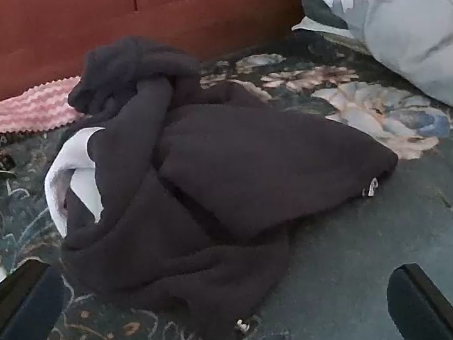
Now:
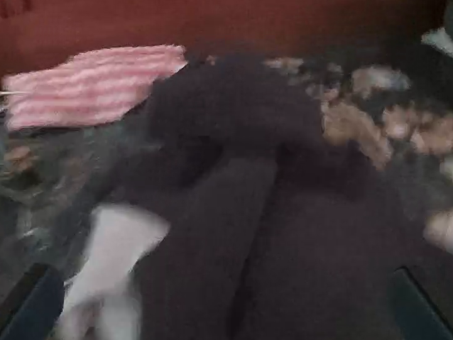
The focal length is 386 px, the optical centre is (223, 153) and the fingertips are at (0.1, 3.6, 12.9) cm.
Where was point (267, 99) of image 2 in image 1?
[156, 52]
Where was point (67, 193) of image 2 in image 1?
[36, 167]
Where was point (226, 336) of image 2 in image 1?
[152, 171]
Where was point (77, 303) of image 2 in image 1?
[52, 178]
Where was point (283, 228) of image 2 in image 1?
[183, 118]
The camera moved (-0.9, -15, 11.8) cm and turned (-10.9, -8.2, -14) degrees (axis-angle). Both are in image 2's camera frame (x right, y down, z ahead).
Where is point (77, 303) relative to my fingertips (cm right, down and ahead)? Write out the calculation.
Same point in image 1: (52, 178)
Lens distortion: too large to triangulate
Estimated depth ≈ 19.9 cm
Right of the camera ≈ -8.5 cm
Down from the camera ≈ 8.7 cm
From the fingertips = (right, down, depth) - fingertips = (-8.5, 8.7, 19.9) - (0.1, 3.6, 12.9) = (-8.6, 5.1, 7.0) cm
Between the fingers? no
